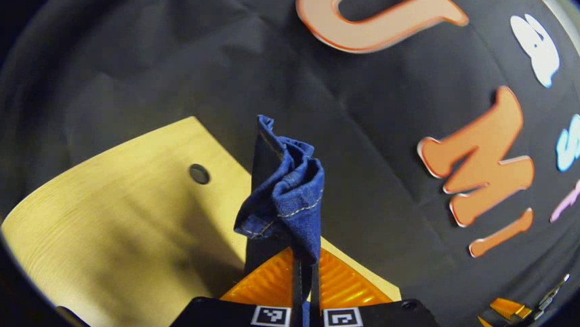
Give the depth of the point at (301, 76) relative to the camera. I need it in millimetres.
Approx. 439 mm.
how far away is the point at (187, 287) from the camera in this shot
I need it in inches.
Approx. 10.8 in.
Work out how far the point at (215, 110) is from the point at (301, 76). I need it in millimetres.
Approx. 254 mm.
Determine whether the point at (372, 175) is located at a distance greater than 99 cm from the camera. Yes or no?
No.
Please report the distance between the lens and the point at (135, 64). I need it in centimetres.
Approx. 40.8 cm.
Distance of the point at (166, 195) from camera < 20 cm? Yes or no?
No.
